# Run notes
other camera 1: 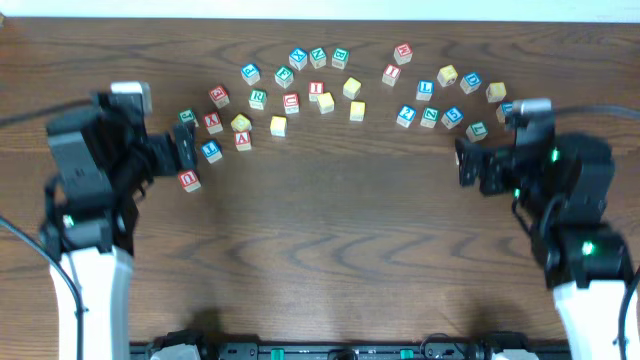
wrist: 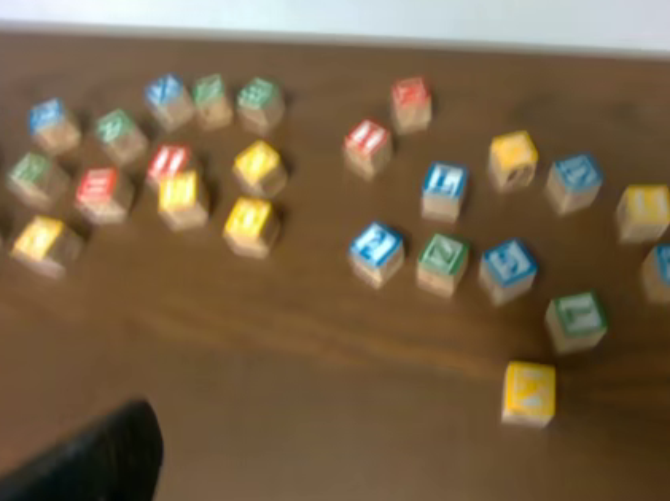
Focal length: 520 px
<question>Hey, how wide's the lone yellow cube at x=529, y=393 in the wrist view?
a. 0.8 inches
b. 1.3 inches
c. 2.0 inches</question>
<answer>b.</answer>
